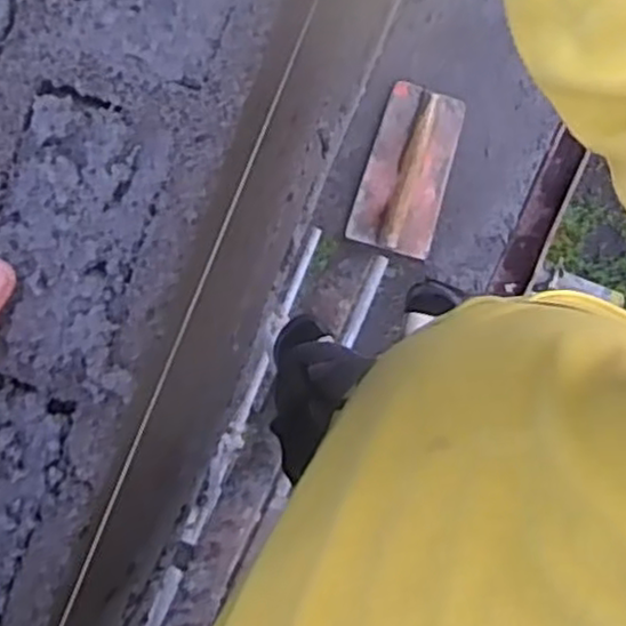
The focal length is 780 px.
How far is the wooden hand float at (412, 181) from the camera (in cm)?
141.0
